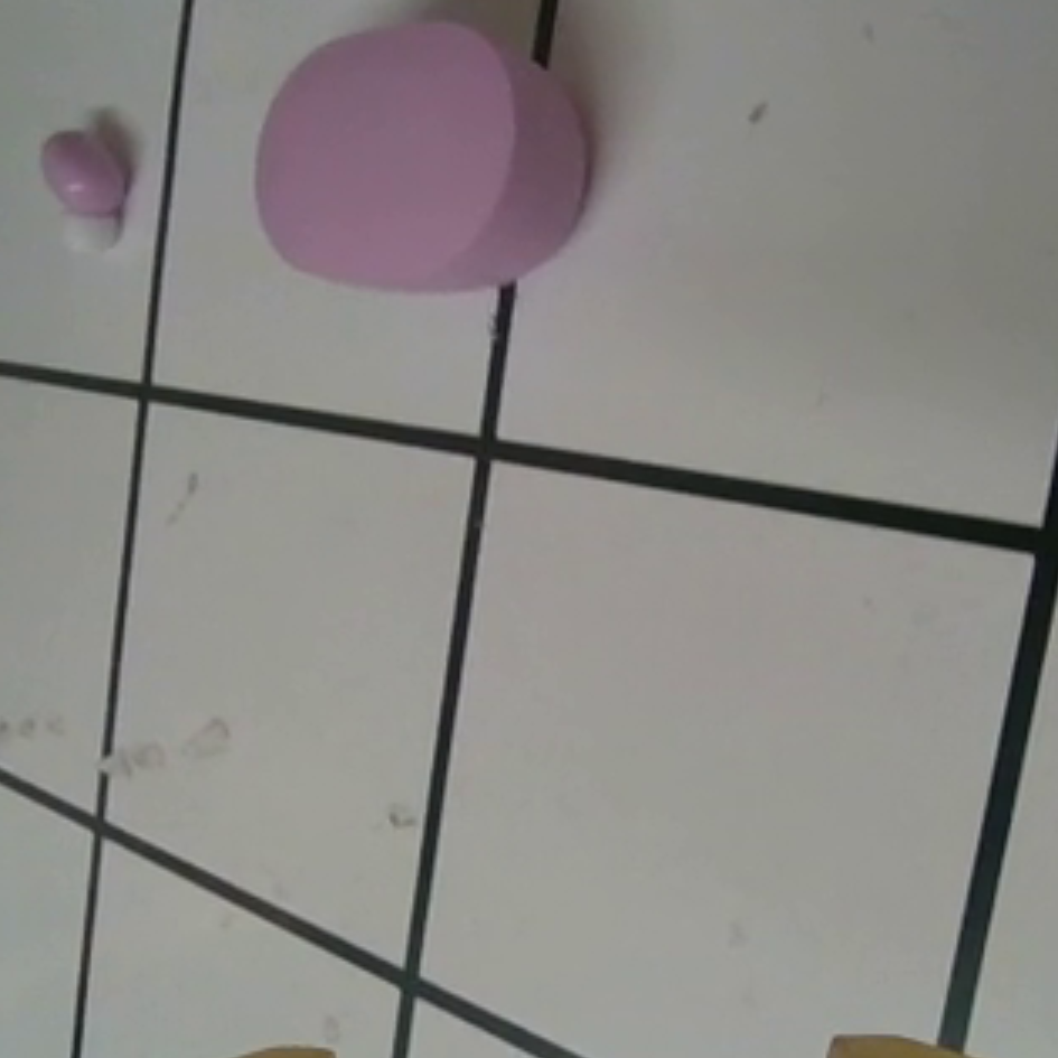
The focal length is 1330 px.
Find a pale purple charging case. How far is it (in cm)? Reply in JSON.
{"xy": [424, 162], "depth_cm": 21.0}
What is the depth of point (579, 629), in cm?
22.3
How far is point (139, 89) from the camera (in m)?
0.292
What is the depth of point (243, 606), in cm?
27.4
